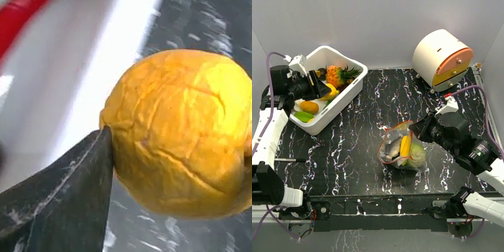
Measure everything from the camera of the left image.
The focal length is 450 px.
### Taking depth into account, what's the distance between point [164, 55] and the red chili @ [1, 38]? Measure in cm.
23.9 centimeters

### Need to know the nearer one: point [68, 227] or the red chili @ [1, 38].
point [68, 227]

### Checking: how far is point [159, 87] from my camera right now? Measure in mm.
136 millimeters

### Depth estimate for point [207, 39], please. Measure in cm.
45.2 centimeters

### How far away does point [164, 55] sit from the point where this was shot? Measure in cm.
14.3 centimeters

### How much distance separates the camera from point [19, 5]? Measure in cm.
36.4 centimeters

